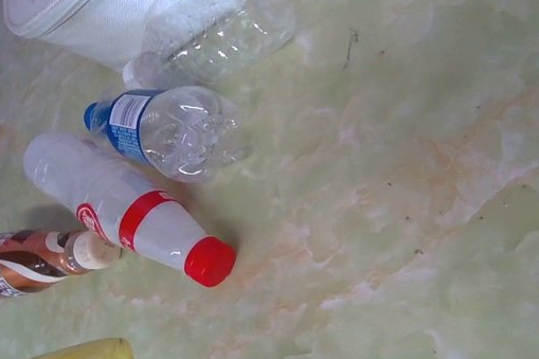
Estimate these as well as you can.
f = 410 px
What side-to-side motion aligns the claw with the red cap? Report lengths in inches. Just the number. Use signs: + is right.
Answer: -3.1
Is the brown-wrapped bottle less than 30in from where the fingers end?
Answer: yep
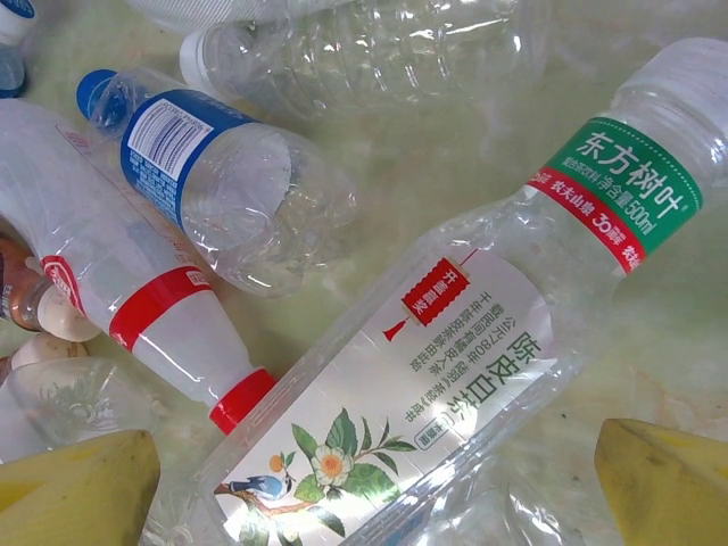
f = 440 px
What side-to-side motion aligns the claw with the flower label at (x=448, y=352)? Report lengths in inches. Just the number. Use signs: + is right.
Answer: 0.8
Is the blue-labelled bottle at (x=251, y=190) less than 5in from where the fingers end?
Answer: yep
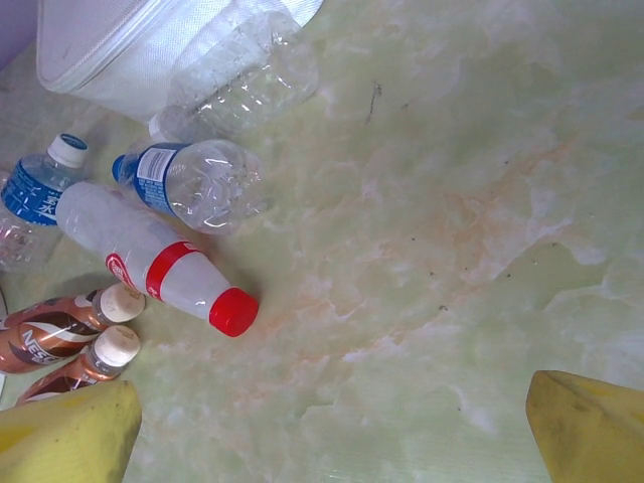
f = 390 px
What side-to-side motion aligns the claw with the bottle at (x=41, y=176)? Report lengths in inches. Just the number. Count right as positive.
Answer: -11.0
